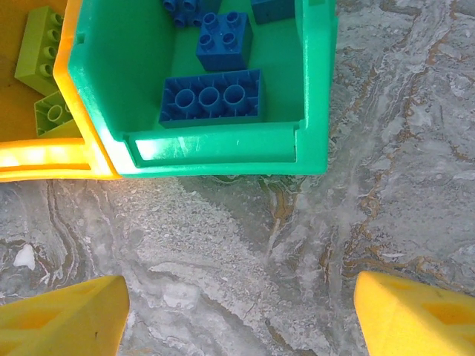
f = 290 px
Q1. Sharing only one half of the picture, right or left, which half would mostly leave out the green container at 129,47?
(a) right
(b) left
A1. a

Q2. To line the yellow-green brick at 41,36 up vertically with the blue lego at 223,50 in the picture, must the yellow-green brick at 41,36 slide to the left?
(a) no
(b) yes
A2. a

